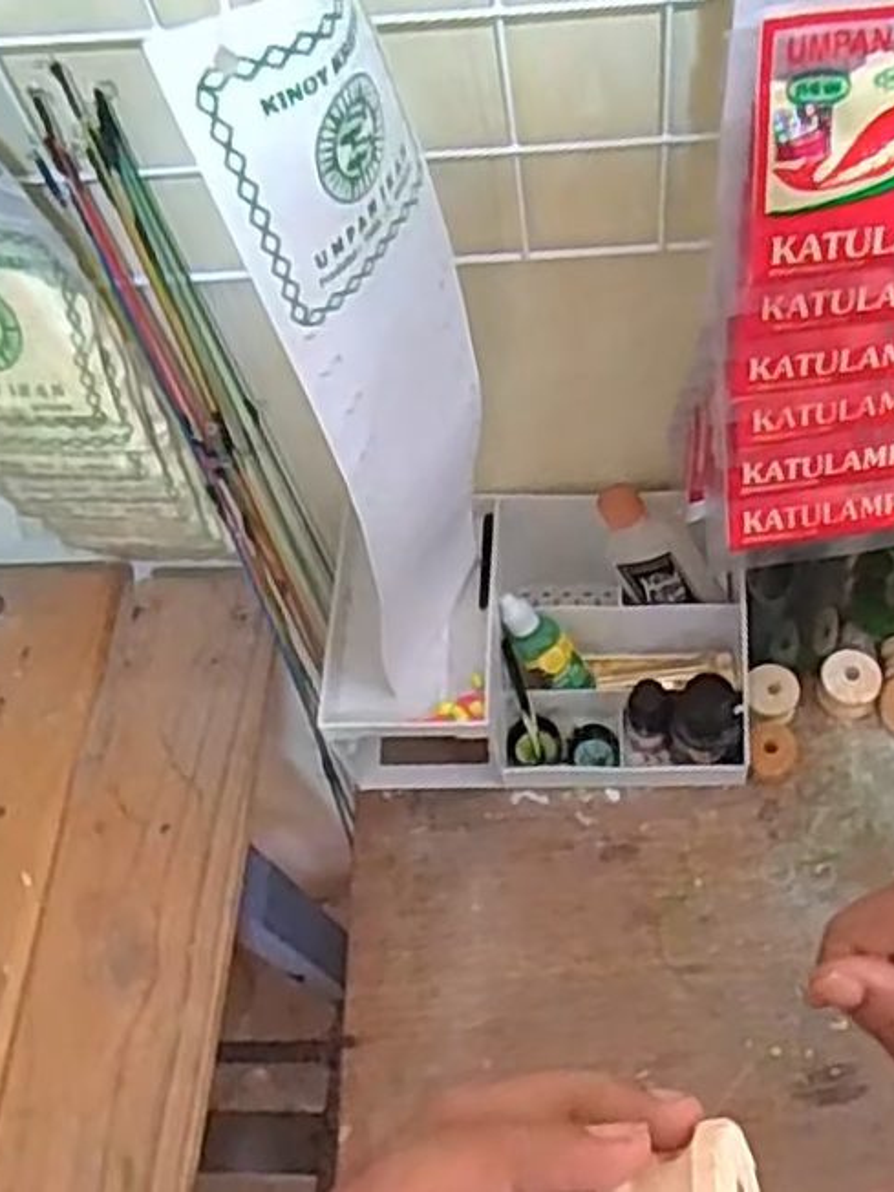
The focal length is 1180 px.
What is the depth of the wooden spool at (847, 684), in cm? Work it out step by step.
Opposite edges: (850, 648), (850, 719)
Real size ~ 4.2 cm
Size in pixels = 719 - 648 = 71 px
Depth = focal length * real size / size in pixels = 1180 * 4.2 / 71 = 69.8 cm
